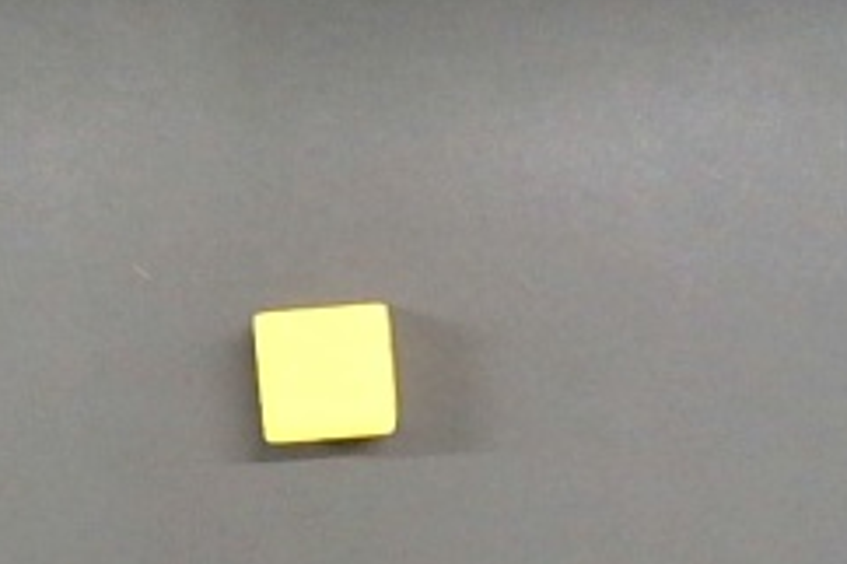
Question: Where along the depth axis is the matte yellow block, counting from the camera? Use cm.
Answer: The camera is 50.8 cm from the matte yellow block.

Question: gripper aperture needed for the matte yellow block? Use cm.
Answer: About 5.0 cm.

